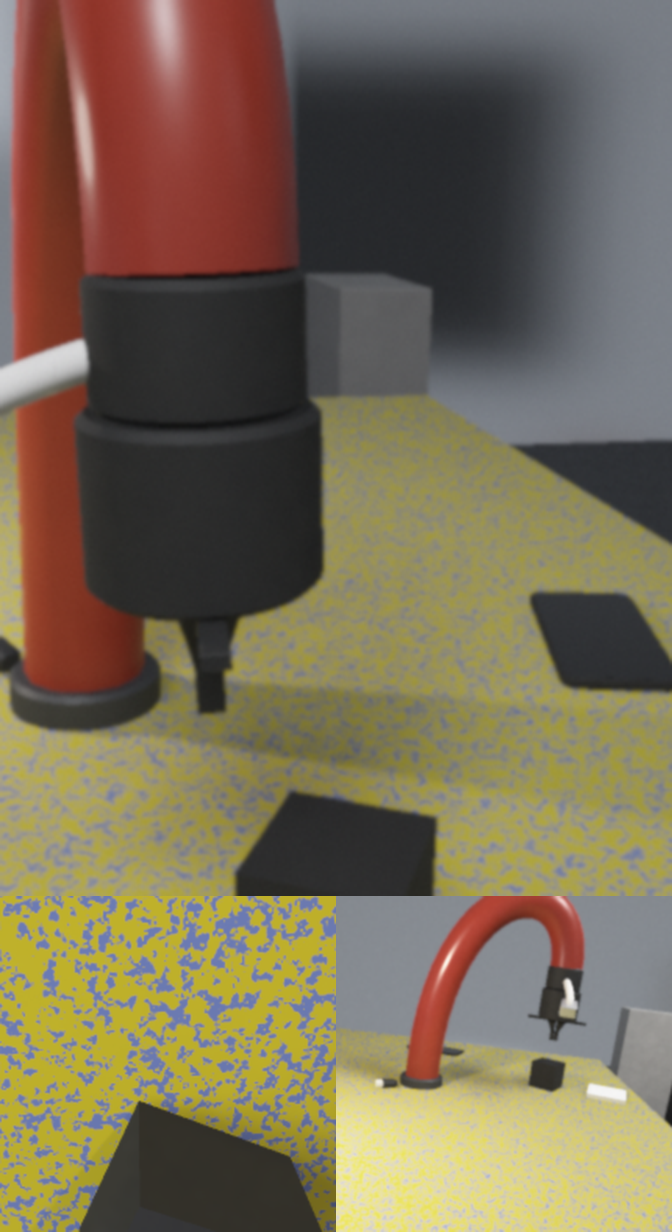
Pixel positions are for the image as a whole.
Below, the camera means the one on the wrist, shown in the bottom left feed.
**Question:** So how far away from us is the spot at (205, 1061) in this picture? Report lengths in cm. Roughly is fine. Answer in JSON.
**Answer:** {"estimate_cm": 21}

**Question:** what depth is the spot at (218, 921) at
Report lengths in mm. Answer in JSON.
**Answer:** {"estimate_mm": 188}

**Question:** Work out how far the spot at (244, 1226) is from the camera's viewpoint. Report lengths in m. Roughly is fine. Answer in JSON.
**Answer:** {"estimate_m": 0.17}

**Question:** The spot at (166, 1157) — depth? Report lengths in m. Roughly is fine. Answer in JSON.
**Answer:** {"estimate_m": 0.18}

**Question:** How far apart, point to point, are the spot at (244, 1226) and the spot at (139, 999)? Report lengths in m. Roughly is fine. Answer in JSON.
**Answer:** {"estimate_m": 0.08}

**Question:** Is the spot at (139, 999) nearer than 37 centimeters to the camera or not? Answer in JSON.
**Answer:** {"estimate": true}

